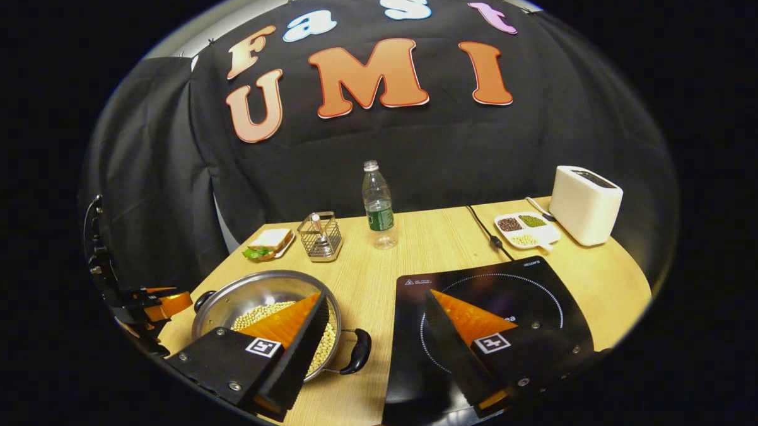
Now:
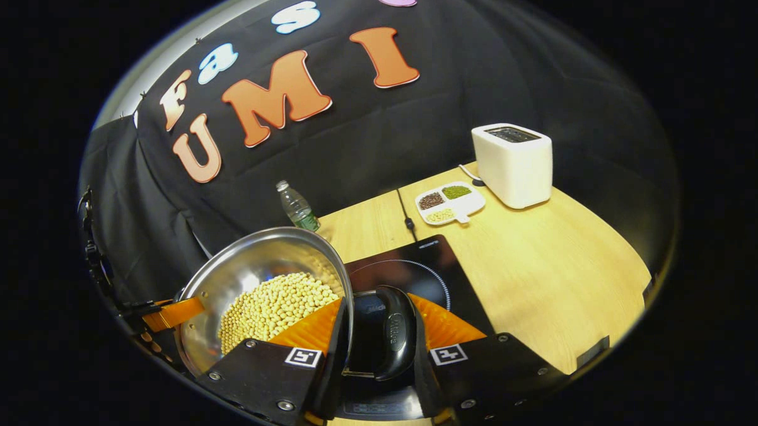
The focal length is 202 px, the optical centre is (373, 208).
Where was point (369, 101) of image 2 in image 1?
[461, 111]
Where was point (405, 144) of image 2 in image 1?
[485, 163]
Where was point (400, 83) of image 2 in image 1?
[495, 103]
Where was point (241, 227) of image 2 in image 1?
[270, 202]
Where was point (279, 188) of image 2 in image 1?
[367, 167]
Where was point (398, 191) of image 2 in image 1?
[469, 209]
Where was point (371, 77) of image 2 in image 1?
[470, 88]
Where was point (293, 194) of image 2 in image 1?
[379, 179]
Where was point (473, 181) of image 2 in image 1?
[543, 215]
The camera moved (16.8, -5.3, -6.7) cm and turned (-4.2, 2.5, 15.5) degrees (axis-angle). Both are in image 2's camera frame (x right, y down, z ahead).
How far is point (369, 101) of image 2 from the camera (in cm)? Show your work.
Match in image 1: (461, 111)
Lens distortion: too large to triangulate
Depth ≈ 55.4 cm
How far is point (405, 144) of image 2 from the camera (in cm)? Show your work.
Match in image 1: (485, 163)
Lens distortion: too large to triangulate
Depth ≈ 63.4 cm
